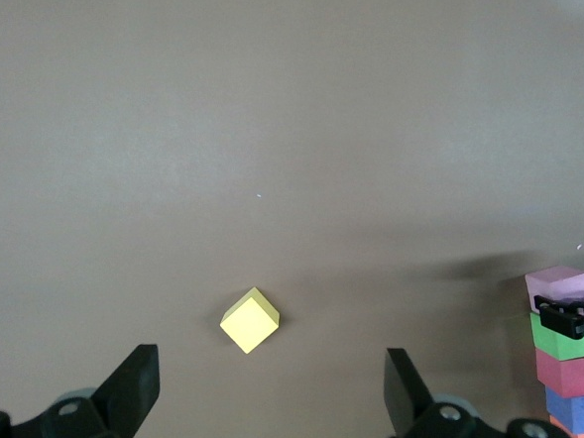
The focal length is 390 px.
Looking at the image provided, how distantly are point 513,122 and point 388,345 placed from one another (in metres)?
0.409

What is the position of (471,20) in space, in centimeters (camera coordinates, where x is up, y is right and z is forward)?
(30.6, 27.6, 58.5)

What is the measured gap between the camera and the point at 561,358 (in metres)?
0.569

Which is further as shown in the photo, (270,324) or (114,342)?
(114,342)

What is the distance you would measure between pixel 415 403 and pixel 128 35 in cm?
64.0

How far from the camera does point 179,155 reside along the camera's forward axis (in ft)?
1.958

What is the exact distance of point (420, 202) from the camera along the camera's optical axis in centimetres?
60.7

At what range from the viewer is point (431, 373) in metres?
0.631

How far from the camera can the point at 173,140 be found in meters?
0.595

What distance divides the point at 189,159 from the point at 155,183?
6.7cm

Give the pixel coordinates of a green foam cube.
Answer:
(564, 341)

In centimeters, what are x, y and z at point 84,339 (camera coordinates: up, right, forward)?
(-19.5, -33.5, 62.0)

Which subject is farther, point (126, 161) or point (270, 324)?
point (126, 161)

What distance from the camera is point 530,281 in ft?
1.971

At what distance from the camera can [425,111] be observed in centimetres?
59.5

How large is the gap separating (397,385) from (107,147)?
23.14 inches

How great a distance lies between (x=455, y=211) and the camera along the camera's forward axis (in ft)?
1.998
